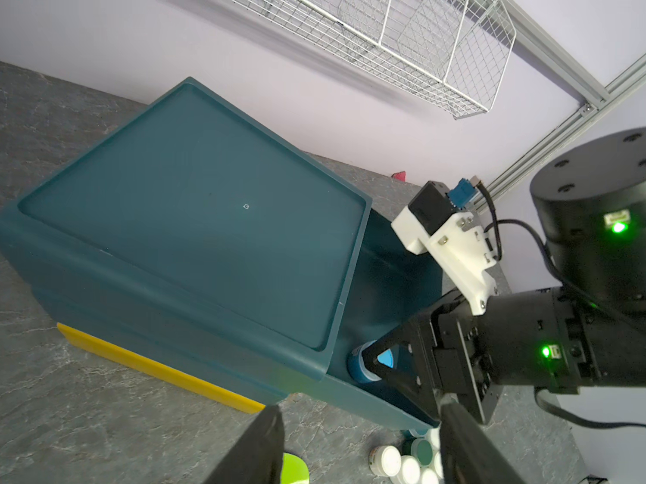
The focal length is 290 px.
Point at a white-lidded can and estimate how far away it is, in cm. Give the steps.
Location: (385, 456)
Edges: (368, 461), (401, 461)
Size in pixels = 401 − 368 = 33 px
Physical size ≈ 4.4 cm
Depth = focal length × physical size ÷ size in pixels = 290 × 4.4 ÷ 33 = 38.7 cm
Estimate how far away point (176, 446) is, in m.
0.312
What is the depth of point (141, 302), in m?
0.178
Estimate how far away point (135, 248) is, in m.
0.179
